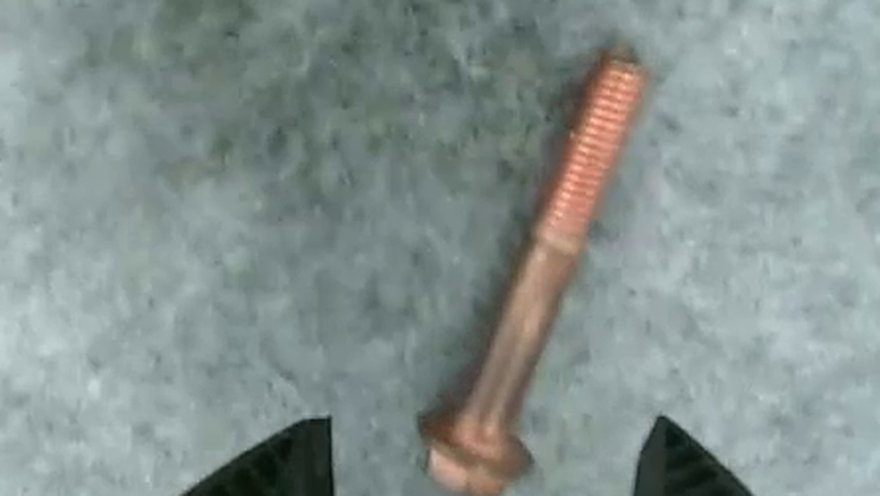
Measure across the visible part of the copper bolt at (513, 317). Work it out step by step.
True span ~ 7.4 cm
Edge pixels: (458, 493), (594, 65)
Span in the image = sqrt((594 - 458)**2 + (493 - 65)**2) = 449 px
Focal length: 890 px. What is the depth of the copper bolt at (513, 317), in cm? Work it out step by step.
Depth = focal length * true span / span in the image = 890 * 7.4 / 449 = 14.7 cm
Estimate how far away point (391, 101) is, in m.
0.146
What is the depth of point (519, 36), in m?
0.143
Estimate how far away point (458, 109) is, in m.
0.147
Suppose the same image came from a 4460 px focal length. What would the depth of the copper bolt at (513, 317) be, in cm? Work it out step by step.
Depth = focal length * true span / span in the image = 4460 * 7.4 / 449 = 73.5 cm
